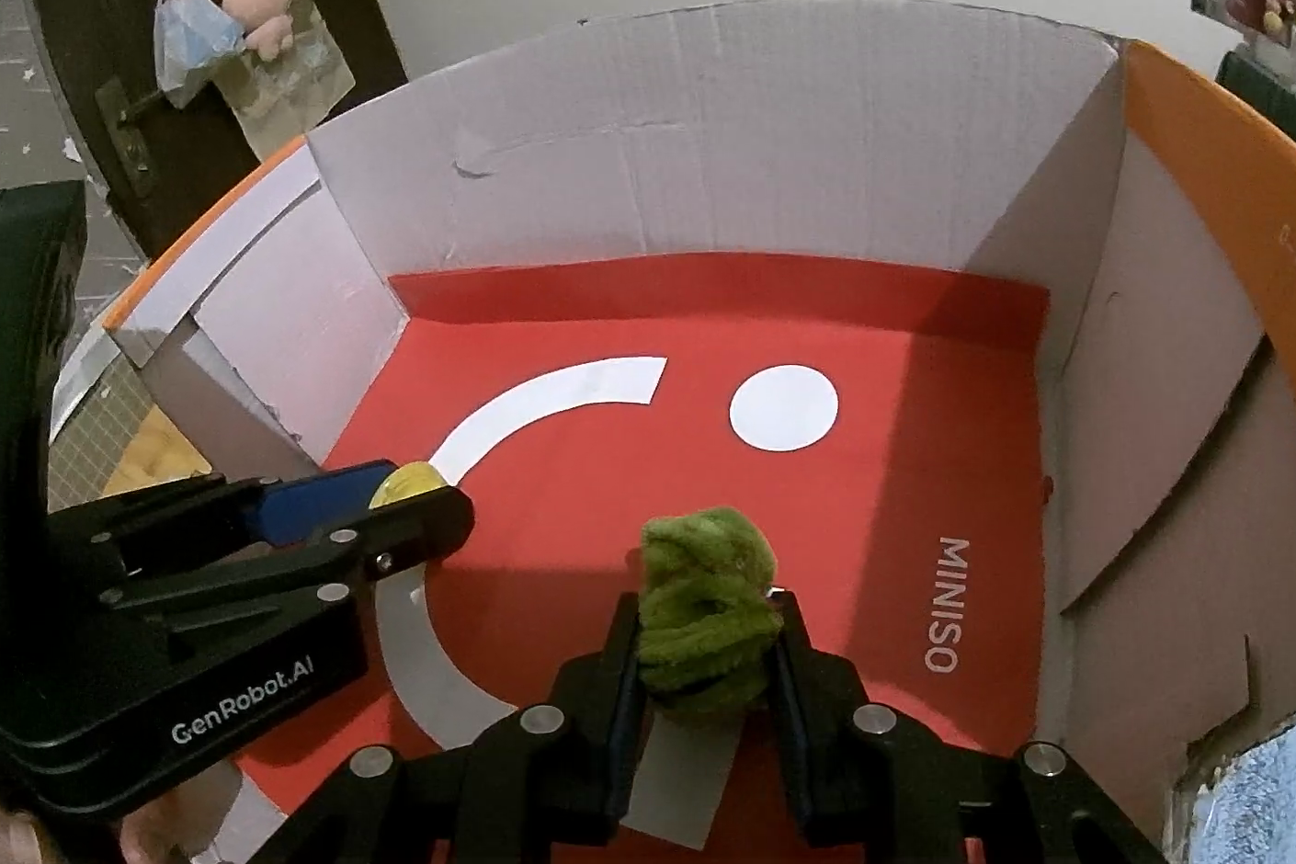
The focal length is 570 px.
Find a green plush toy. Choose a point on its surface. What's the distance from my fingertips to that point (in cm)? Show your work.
Where the fingertips would meet: pixel (707, 622), depth: about 12.9 cm
Green plush toy: pixel (704, 607), depth: about 10.5 cm
Forward = object depth - fingertip depth = 10.5 - 12.9 = -2.4 cm
Right of the fingertips: about -0.1 cm
Down from the fingertips: about -1.0 cm
Distance = sqrt(forward^2 + right^2 + down^2) = sqrt((-2.4)^2 + (-0.1)^2 + (-1.0)^2) = 2.6 cm
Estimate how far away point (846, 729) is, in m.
0.076
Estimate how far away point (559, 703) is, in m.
0.084
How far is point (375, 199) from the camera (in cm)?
19.5
